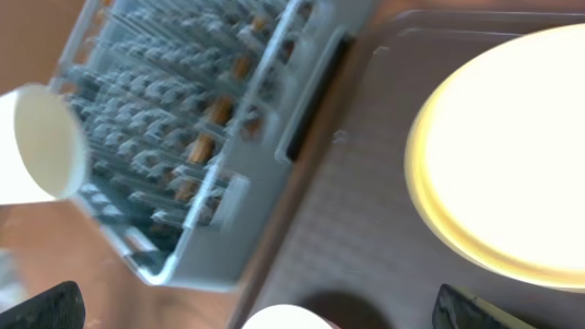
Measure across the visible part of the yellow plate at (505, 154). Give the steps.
Actual size ≈ 17.7 cm
Edge pixels: (506, 43), (506, 274)
Apparent size = 274 - 43 = 231 px
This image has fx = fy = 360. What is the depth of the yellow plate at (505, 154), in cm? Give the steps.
Distance from the camera = focal length × actual size / apparent size = 360 × 17.7 / 231 = 27.6 cm
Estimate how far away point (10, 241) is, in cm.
85.1
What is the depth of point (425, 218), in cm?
29.2
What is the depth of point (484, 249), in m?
0.262
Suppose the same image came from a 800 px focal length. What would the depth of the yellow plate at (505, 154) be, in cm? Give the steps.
Distance from the camera = focal length × actual size / apparent size = 800 × 17.7 / 231 = 61.3 cm
